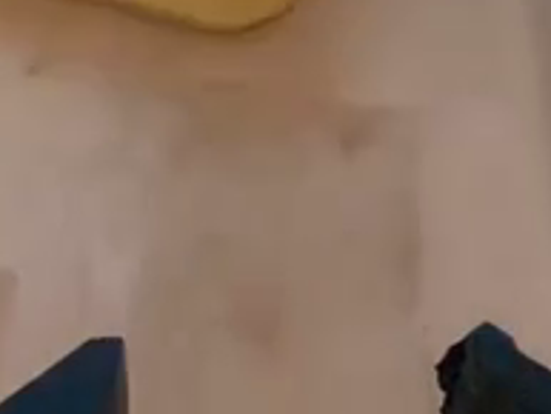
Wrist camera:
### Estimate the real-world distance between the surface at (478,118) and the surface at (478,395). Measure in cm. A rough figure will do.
Approx. 28 cm.

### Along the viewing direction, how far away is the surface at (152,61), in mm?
Approx. 377 mm.

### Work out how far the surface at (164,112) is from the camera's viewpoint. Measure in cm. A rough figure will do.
Approx. 36 cm.

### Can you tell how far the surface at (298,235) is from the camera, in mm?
Approx. 331 mm.

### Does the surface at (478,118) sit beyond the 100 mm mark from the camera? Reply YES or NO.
YES.

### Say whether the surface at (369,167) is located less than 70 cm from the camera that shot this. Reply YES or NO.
YES.

